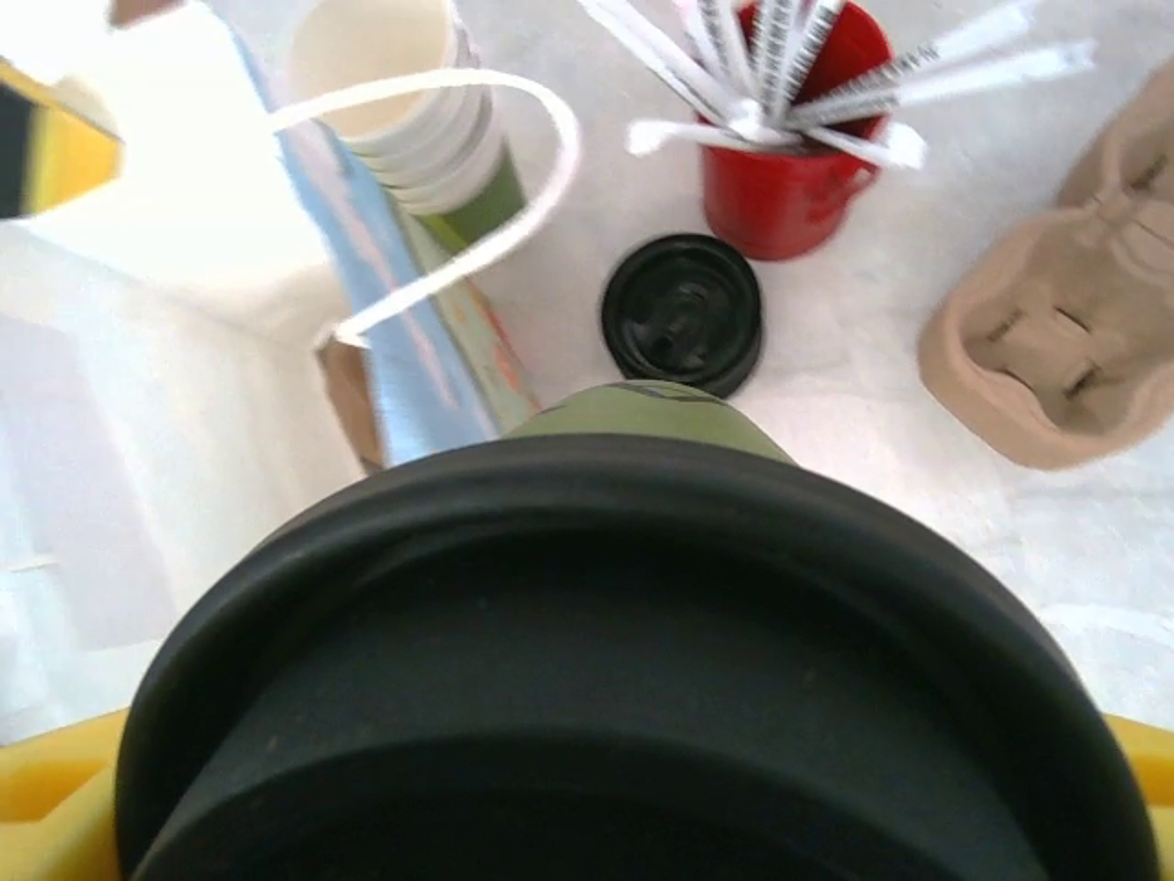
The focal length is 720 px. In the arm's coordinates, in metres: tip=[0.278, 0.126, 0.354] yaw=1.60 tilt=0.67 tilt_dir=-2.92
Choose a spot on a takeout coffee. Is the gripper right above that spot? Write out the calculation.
Takeout coffee: pixel (633, 663)
Going straight down, the gripper lands at: (590, 714)
Offset right in the picture ~ 0.010 m
Offset up in the picture ~ 0.011 m
Picture right, in the arm's axes = (cos(yaw), sin(yaw)) = (cos(1.60), sin(1.60)) = (-0.029, 1.000)
Picture up, in the arm's axes = (-sin(yaw), cos(yaw)) = (-1.000, -0.029)
Move = offset right * picture right + offset up * picture up = 0.010 * (-0.029, 1.000) + 0.011 * (-1.000, -0.029) = (-0.011, 0.010) m
New position = tip + move = (0.278, 0.126) + (-0.011, 0.010) = (0.267, 0.136) m
Distance to move = sqrt((-0.011)**2 + 0.010**2) = 0.015 m
Lined up (within 0.02 m)? 0.015 < 0.02, so yes
